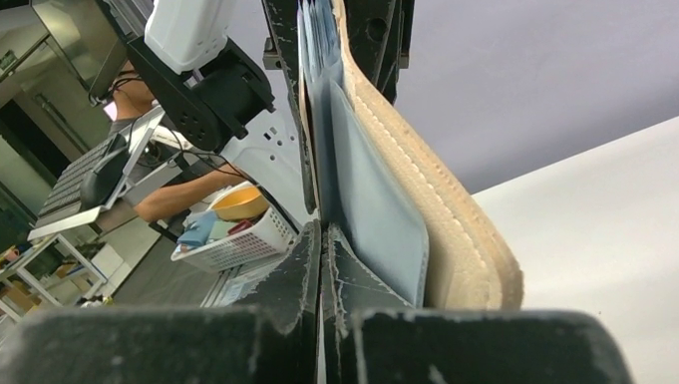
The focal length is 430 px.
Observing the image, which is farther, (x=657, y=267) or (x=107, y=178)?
(x=107, y=178)

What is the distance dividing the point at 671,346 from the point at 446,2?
49.4 centimetres

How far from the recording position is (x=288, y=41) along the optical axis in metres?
0.18

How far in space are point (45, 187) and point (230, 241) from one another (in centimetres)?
445.8

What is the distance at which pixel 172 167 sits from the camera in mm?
793

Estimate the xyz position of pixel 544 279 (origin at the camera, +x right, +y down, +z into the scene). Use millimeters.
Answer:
(240, 103, 514)

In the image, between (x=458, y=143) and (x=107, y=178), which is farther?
(x=458, y=143)

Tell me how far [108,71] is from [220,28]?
0.40 m

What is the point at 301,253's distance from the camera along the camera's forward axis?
0.364 feet

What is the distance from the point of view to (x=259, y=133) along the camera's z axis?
42.9 centimetres

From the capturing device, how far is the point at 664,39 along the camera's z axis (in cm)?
60.2

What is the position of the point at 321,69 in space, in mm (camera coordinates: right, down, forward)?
(-5, -35, 122)

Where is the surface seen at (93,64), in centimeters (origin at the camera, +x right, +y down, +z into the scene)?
(-42.1, -21.8, 71.4)

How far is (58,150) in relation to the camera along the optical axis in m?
4.40

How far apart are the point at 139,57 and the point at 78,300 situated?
4.35 metres

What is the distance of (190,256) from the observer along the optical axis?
98.4 cm

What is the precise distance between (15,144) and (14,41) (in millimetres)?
1025

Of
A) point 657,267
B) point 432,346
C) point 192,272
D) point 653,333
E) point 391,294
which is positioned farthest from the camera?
point 192,272

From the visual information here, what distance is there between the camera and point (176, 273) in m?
3.55

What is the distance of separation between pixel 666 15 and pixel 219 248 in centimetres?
87.5

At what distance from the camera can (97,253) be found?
4144 millimetres

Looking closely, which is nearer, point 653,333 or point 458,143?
point 653,333

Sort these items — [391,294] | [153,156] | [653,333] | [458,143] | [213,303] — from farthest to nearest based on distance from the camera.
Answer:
1. [213,303]
2. [153,156]
3. [458,143]
4. [653,333]
5. [391,294]
